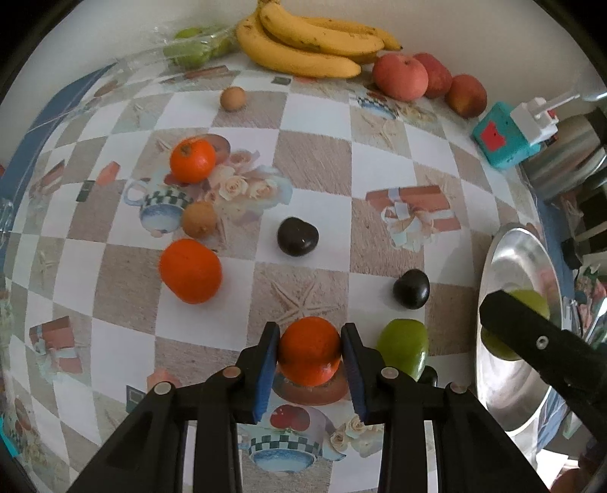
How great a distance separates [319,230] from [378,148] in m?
0.109

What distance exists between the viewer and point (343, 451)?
5.20 inches

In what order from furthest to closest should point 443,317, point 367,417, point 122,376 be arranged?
point 443,317
point 122,376
point 367,417

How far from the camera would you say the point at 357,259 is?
169 mm

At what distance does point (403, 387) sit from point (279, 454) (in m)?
0.123

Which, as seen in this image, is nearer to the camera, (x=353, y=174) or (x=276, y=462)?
(x=276, y=462)

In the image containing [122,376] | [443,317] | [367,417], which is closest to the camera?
[367,417]

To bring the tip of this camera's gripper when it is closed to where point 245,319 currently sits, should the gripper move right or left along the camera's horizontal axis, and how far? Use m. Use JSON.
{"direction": "left", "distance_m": 0.041}

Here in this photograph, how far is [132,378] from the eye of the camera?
120 mm

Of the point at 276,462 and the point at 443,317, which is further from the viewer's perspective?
the point at 443,317

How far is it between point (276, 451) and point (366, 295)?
0.132 meters

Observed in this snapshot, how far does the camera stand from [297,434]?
13.1cm

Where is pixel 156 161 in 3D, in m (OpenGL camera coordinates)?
(-0.136, 0.095, -0.162)

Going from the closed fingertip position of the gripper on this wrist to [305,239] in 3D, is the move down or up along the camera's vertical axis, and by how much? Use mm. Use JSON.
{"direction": "up", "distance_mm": 52}

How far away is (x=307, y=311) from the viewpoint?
155 mm

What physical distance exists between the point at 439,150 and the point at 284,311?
246 mm

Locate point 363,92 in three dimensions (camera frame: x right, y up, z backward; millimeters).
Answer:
(68, 214, -222)

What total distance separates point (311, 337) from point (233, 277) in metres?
0.074

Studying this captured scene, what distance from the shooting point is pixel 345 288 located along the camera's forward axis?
0.163 meters

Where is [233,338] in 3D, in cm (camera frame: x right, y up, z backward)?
(-4.9, -4.7, -14.2)

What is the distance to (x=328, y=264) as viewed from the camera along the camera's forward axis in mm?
165

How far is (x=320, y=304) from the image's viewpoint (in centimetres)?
15.7

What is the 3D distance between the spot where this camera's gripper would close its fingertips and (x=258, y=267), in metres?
0.054

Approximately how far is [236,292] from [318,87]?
0.790 ft

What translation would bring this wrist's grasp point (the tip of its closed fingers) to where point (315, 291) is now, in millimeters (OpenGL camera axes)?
(5, 18, -28)

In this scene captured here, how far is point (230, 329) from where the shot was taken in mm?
143

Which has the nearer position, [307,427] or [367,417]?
[367,417]
